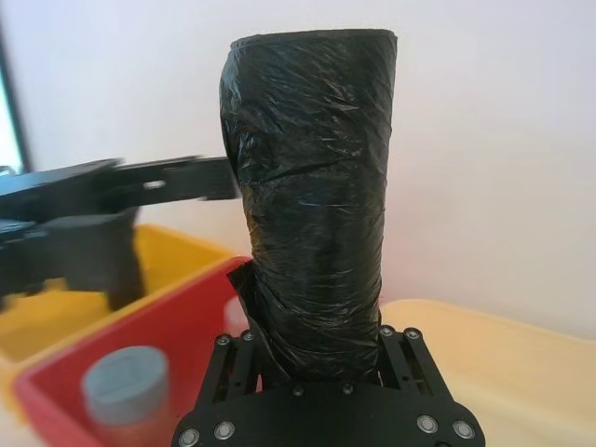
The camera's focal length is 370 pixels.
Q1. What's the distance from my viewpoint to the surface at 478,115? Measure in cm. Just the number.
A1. 33.8

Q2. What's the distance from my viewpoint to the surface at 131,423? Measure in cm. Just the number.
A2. 23.2

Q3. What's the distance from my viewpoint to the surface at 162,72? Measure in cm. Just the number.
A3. 51.8

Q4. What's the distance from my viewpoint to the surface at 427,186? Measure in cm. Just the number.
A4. 38.0

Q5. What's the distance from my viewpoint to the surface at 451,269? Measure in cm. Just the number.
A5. 39.3

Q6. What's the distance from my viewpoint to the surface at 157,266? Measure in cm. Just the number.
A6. 51.4

